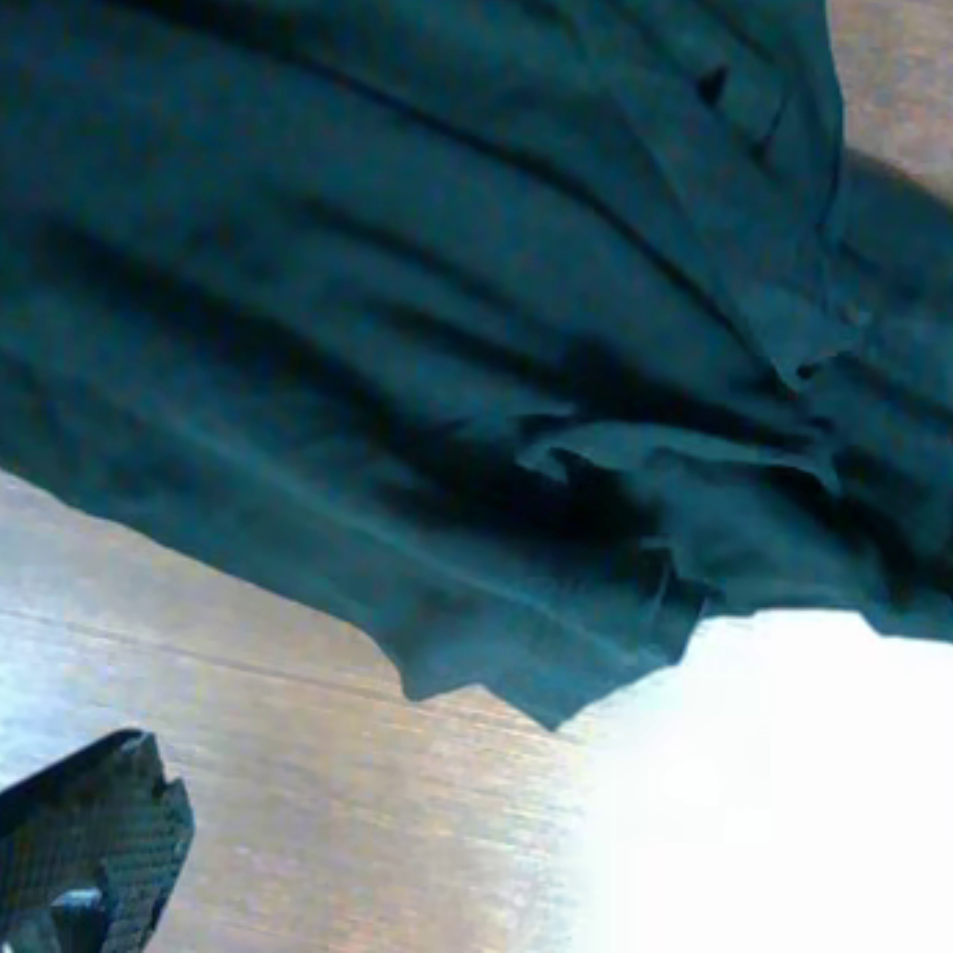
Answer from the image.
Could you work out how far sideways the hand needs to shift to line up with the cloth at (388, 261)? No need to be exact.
6 centimeters left
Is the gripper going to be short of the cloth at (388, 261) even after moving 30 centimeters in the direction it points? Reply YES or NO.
NO
